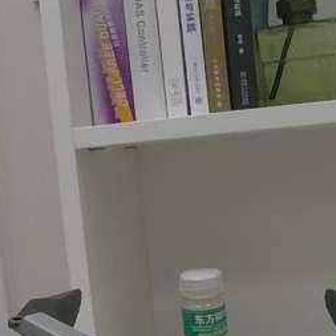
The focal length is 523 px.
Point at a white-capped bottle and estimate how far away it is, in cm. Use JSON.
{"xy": [202, 304], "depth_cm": 46.6}
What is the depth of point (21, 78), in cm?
71.7
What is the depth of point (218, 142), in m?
0.675
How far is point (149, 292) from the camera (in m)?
0.692
